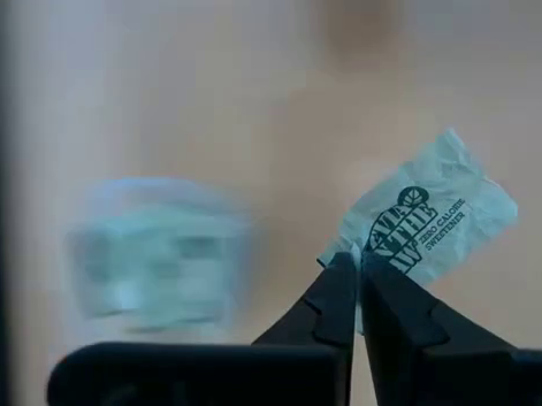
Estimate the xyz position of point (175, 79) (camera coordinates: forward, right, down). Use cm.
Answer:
(24.5, -6.0, -7.8)

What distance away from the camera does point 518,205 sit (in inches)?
7.04

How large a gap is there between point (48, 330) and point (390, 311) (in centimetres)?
25.9

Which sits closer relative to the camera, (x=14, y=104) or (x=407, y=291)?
(x=407, y=291)

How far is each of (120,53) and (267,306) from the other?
0.192m

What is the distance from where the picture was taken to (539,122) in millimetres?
179

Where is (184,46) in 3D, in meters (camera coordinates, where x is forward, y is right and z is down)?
(0.245, -0.055, -0.100)

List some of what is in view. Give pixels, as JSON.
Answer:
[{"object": "pale green packet", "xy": [433, 214]}]

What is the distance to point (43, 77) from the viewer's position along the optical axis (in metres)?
0.276

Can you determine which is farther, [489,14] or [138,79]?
[138,79]

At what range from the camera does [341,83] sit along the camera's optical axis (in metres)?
0.212

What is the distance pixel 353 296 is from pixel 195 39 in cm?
21.7

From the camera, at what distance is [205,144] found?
0.234m

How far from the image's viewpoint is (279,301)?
0.212 metres

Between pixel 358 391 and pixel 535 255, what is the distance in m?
0.116

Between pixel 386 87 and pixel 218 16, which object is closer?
pixel 386 87

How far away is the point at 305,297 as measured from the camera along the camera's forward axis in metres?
0.076

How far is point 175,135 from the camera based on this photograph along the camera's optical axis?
0.241 metres
